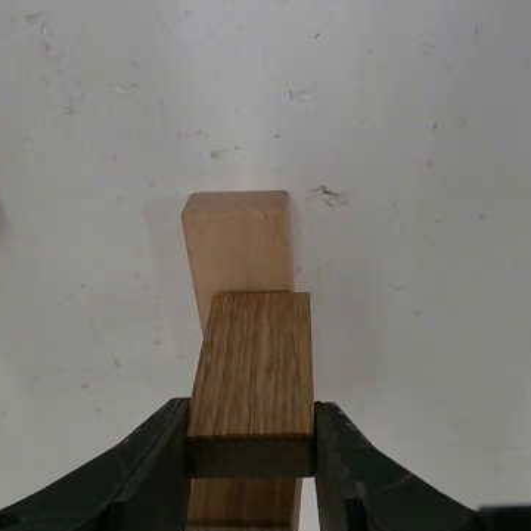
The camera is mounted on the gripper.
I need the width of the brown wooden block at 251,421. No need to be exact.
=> 3 cm
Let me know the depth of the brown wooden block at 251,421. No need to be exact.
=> 13 cm
